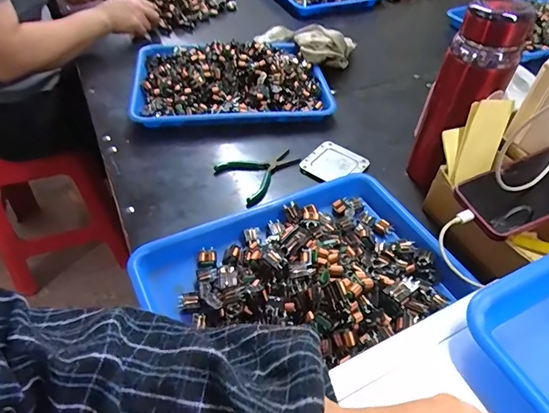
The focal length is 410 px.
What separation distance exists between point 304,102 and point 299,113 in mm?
25

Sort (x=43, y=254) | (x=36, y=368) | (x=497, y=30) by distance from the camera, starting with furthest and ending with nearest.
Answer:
(x=43, y=254)
(x=497, y=30)
(x=36, y=368)

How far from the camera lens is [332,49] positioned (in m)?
0.771

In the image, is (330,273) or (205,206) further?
(205,206)

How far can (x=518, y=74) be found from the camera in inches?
23.62

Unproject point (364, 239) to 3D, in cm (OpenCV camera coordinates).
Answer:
(10.6, 3.8, 48.3)

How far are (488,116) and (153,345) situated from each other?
17.76 inches

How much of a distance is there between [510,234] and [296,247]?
0.222 m

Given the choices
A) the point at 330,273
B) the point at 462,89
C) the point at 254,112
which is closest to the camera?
the point at 330,273

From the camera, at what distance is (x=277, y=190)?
58.2 centimetres

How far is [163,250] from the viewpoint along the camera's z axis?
1.504ft

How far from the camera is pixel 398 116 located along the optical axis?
0.705 metres

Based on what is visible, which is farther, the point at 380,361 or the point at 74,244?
the point at 74,244

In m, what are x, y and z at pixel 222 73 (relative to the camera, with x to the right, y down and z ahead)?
(-0.087, -0.224, 0.687)

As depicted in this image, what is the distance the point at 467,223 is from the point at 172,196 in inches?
14.66

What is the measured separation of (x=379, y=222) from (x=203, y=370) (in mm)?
363

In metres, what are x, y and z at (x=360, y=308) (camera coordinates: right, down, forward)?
(0.077, 0.090, 0.363)

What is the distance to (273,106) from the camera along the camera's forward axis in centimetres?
67.5

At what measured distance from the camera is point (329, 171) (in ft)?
1.986

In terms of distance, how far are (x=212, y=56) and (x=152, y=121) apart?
0.543 feet

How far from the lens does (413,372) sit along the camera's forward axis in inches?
10.46

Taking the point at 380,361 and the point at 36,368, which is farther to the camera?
the point at 380,361

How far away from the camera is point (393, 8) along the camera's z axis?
108.0 cm
